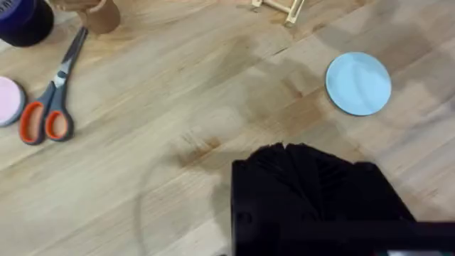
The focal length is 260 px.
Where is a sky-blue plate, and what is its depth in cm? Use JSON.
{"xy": [359, 82], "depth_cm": 45.0}
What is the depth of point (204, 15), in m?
0.463
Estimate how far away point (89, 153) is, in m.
0.410
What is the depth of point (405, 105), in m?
0.452
